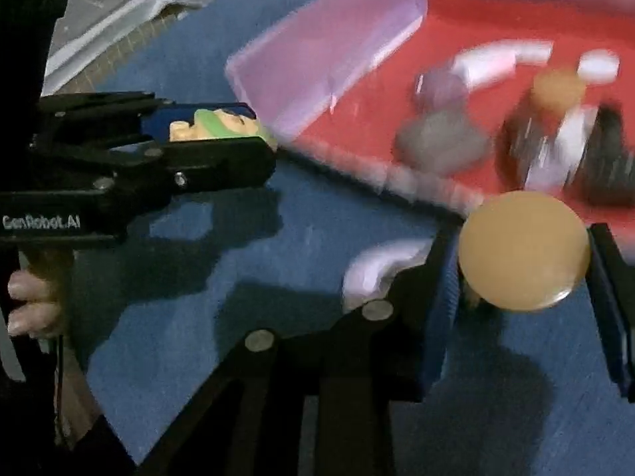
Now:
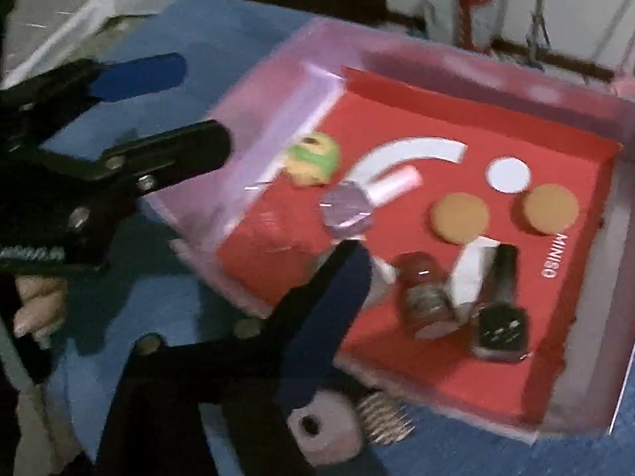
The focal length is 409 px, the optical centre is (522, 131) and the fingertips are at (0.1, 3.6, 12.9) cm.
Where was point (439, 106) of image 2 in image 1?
[522, 19]
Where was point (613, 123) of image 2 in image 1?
out of view
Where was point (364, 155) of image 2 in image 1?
[454, 58]
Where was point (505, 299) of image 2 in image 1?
[616, 144]
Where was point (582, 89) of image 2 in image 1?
out of view
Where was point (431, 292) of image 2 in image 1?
[538, 141]
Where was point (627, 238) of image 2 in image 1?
out of view
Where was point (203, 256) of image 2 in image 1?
[290, 135]
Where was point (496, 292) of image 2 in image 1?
[605, 140]
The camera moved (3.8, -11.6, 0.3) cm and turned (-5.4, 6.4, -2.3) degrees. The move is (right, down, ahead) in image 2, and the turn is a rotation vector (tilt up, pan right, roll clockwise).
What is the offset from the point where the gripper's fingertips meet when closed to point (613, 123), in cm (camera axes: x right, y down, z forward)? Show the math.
Same point in image 1: out of view, so can't triangulate
Depth by eye ≈ 30.7 cm
Right of the camera ≈ 7.0 cm
Down from the camera ≈ -0.6 cm
Offset = (right, down, depth) − fingertips = (7.0, -0.6, 30.7) − (0.1, 3.6, 12.9) = (6.9, -4.2, 17.8) cm
Between the fingers? no
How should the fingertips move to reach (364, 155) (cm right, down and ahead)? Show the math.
Same point in image 1: (454, 58)
Lens distortion: small
Corrected for the turn = (454, 58) rotated by (5.4, -6.4, 2.3) degrees = (408, 11)
Disparity in y = 11 − 155 = -144 px
Pixels from centre = 11 − 131 = -120 px
Depth = (focal length × move down − pixels from centre × move ahead) ÷ disparity = (409 × (-11.6) − (-120) × 0.3) ÷ (-144) = (-4744.4 − (-36)) ÷ (-144) = -4708.4 ÷ (-144) = 32.7 cm
Right of the camera ≈ -13.3 cm
Down from the camera ≈ 2.0 cm
Offset = (right, down, depth) − fingertips = (-13.3, 2.0, 32.7) − (0.1, 3.6, 12.9) = (-13.4, -1.6, 19.8) cm
Between the fingers? no
